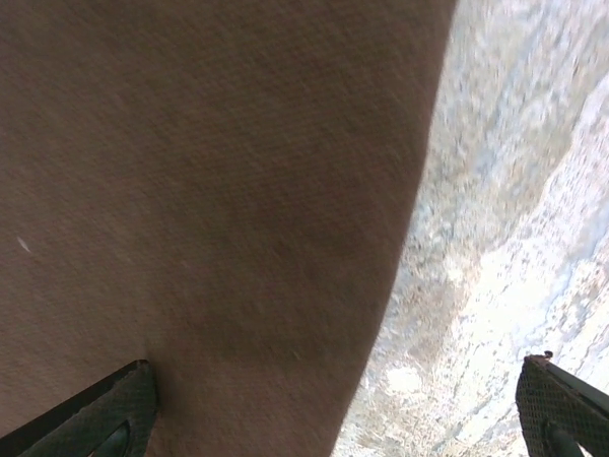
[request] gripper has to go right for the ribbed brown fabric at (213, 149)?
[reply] Nope
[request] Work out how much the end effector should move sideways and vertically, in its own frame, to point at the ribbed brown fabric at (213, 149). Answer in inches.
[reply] left: 1.2 and up: 1.9
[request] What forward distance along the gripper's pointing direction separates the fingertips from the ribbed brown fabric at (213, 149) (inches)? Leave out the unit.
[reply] 1.0
